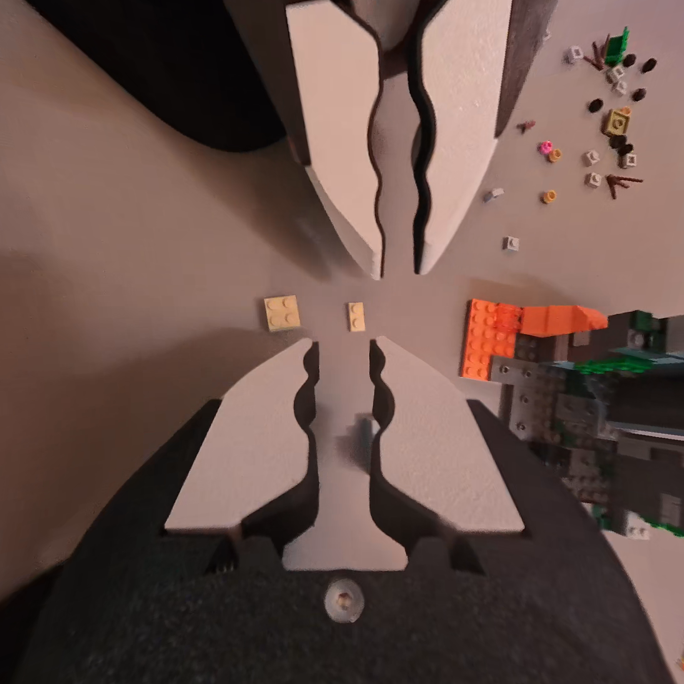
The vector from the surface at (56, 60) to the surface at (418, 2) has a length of 178 millimeters.
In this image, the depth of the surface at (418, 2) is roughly 119 millimeters.
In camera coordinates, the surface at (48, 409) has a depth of 156 millimeters.
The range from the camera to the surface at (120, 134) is 179 millimeters.
